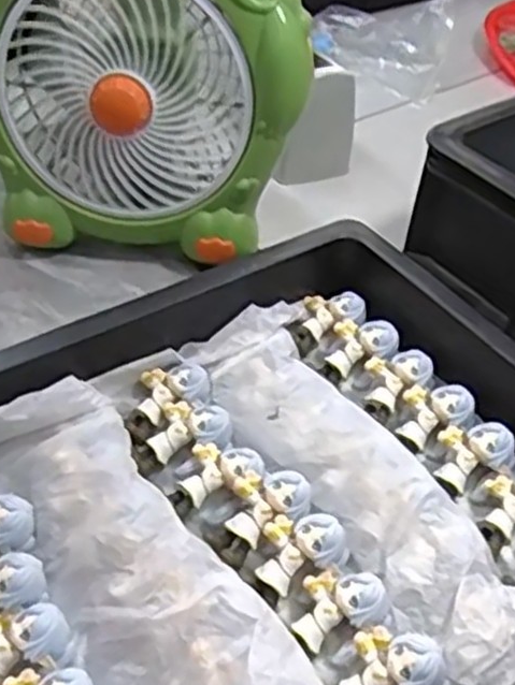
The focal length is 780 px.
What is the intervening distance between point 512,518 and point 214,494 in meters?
0.165

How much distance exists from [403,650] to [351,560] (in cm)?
6.2

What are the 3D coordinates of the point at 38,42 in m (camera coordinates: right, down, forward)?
(-0.165, -0.225, 0.591)

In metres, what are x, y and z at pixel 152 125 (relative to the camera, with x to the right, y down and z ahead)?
(-0.076, -0.156, 0.567)

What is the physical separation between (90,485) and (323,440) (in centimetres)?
13.3

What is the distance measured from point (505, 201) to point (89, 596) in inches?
14.73

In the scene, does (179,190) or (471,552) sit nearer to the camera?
(471,552)

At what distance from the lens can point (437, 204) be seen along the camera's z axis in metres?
0.611

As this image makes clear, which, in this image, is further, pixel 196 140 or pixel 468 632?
pixel 196 140

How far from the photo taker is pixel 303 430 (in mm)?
452

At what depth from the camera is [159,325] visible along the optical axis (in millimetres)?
479

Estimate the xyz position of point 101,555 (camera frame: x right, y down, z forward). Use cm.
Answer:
(-7.9, 10.8, 38.9)

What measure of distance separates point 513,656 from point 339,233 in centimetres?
29.0

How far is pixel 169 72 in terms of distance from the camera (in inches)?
21.87

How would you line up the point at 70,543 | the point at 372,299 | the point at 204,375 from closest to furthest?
the point at 70,543, the point at 204,375, the point at 372,299

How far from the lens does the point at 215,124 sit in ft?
1.948

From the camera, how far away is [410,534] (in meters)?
0.408

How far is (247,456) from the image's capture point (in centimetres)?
43.4

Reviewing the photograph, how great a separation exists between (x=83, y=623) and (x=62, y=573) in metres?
0.030

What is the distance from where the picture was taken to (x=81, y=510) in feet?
1.330

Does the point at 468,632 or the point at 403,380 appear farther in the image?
the point at 403,380

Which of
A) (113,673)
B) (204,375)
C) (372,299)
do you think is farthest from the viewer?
(372,299)

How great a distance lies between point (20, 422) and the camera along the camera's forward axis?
433mm
